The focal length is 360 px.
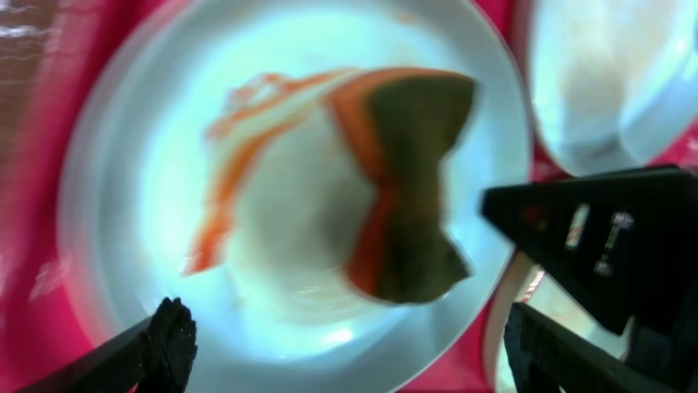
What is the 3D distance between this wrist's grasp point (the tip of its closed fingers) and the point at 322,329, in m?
0.081

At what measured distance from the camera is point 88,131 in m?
0.108

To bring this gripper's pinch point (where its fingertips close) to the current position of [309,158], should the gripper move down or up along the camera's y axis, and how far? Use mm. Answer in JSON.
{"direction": "up", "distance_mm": 49}

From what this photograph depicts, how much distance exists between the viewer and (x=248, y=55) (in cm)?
12.2

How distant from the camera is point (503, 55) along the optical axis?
0.170 m

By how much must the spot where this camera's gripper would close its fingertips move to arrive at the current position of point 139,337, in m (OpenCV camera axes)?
(-0.043, -0.004, -0.022)

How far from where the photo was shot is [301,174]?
0.460 feet

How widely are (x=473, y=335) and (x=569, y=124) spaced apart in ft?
0.464

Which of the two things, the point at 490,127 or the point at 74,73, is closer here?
the point at 74,73

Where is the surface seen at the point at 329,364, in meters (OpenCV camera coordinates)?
(-0.010, 0.083, 0.176)

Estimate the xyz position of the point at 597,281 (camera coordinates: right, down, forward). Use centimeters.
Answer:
(10.1, 3.4, 14.3)

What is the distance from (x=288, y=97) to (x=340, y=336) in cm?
11.6

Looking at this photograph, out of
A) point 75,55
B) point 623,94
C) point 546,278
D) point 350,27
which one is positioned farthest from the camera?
point 546,278

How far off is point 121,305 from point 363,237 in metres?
0.096

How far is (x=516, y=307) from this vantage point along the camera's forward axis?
0.090 metres

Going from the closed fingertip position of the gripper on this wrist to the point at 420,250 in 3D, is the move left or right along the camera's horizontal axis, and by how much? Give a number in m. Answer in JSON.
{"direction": "right", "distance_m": 0.028}

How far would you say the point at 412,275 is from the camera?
0.141 metres

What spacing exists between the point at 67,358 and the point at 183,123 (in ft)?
0.300

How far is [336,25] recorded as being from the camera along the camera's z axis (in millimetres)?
132

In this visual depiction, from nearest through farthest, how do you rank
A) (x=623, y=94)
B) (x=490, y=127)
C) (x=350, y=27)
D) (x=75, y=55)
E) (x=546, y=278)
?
(x=75, y=55)
(x=350, y=27)
(x=490, y=127)
(x=623, y=94)
(x=546, y=278)

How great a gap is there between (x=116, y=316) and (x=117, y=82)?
0.081 m

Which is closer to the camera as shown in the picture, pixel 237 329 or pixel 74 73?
pixel 74 73

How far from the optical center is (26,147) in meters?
0.103

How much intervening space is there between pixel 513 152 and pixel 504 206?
32 mm

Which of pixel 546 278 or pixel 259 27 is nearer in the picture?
pixel 259 27

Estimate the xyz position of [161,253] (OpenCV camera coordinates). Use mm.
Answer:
(-68, 20, 127)

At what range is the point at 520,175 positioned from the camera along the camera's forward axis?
0.196 metres
